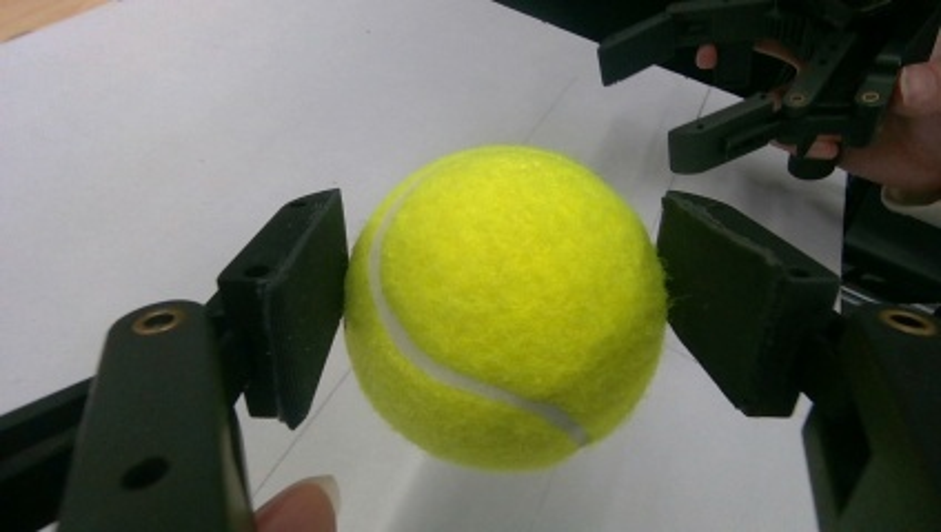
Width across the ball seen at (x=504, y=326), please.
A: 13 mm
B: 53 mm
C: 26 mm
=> B
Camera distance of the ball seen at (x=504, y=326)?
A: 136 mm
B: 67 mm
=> B
